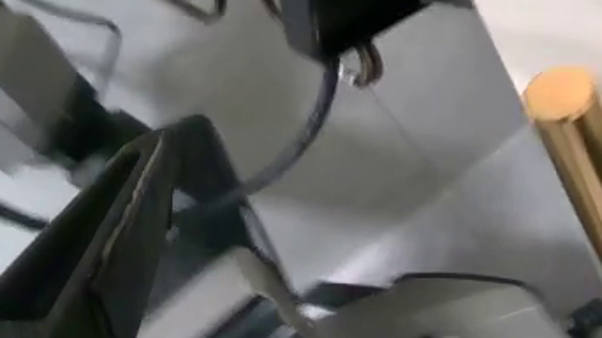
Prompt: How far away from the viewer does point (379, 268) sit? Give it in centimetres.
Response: 100.7 cm

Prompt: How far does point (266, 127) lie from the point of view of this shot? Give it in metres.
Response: 0.792 m

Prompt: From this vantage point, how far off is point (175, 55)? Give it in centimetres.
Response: 69.5 cm

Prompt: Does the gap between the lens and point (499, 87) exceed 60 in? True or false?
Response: false

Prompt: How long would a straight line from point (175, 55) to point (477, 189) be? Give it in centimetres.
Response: 52.3 cm

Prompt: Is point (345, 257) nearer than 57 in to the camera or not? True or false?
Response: true

